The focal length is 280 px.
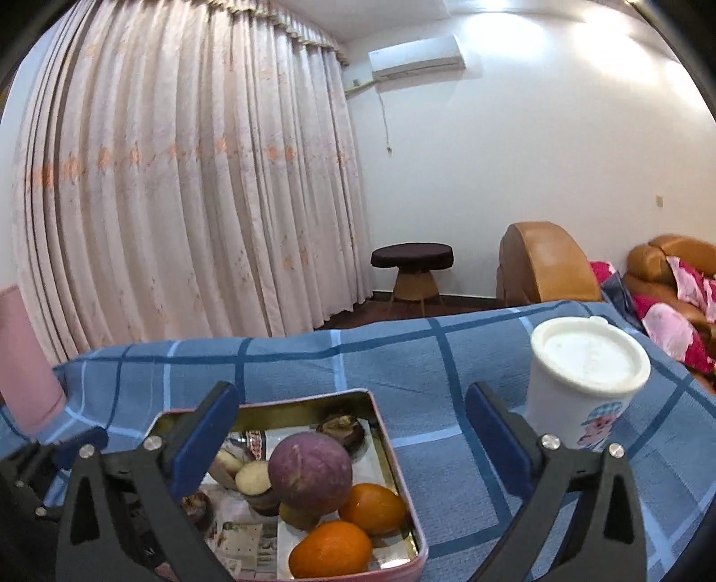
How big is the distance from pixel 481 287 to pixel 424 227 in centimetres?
72.7

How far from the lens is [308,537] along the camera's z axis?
0.104m

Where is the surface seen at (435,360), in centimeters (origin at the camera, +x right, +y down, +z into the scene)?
(8.0, 5.0, 24.6)

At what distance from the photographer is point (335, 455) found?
128 millimetres

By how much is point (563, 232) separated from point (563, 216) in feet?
3.617

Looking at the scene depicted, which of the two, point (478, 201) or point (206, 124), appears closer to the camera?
point (206, 124)

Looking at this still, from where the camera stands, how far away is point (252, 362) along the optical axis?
0.886 ft

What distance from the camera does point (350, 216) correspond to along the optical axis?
7.219 feet

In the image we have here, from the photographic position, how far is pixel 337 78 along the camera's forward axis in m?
1.784

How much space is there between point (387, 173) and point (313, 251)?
103.4cm

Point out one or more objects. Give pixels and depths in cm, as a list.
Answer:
- tin tray (394, 466): 14.3 cm
- oranges (372, 508): 12.5 cm
- purple passion fruit (309, 475): 11.5 cm

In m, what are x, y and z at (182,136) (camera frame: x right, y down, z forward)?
(-0.784, -0.797, 0.925)

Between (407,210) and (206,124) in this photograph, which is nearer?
(206,124)

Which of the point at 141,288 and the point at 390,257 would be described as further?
the point at 390,257

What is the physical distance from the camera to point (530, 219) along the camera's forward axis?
1797 mm

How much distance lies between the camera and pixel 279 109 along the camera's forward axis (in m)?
1.371

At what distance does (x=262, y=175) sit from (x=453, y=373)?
1.509 metres

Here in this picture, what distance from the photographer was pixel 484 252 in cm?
210.4
